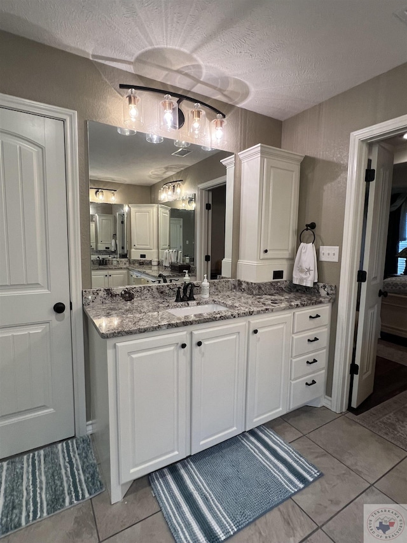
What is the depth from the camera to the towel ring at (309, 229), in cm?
229.0
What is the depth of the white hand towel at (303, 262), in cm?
223.2
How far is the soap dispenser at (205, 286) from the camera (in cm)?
213.9
